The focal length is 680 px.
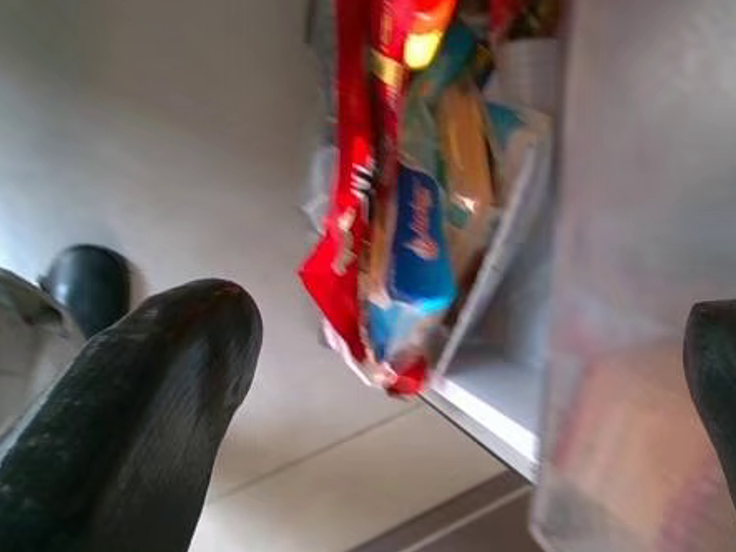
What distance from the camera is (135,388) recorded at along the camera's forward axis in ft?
0.224

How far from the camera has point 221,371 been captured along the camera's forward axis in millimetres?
91

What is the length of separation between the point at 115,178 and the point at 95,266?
8.0 centimetres

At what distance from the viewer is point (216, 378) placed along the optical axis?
0.290 ft

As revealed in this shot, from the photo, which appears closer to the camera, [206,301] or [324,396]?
[206,301]

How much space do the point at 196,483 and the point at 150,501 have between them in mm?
15

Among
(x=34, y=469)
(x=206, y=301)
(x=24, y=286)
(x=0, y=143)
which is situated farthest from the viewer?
(x=0, y=143)

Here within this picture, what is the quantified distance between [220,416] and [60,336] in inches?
10.63

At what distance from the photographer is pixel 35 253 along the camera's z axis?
0.584 m

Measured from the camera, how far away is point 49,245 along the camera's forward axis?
587 mm

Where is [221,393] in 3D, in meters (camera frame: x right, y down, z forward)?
(-0.020, 0.016, 0.092)

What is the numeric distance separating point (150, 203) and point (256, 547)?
367 mm

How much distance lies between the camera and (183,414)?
0.253ft

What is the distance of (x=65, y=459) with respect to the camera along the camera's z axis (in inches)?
2.38

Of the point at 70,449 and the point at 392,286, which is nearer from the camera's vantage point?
the point at 70,449

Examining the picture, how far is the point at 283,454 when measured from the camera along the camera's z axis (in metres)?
0.698

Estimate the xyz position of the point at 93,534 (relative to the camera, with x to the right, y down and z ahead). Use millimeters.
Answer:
(-24, 22, 59)

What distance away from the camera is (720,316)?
9.0 centimetres

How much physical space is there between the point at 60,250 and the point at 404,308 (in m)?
0.372

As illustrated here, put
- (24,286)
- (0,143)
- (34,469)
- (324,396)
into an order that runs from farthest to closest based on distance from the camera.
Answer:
(324,396), (0,143), (24,286), (34,469)

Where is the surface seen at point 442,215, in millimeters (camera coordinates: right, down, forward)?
(40, -32, 351)

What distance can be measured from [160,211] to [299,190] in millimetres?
130

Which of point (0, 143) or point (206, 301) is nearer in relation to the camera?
point (206, 301)
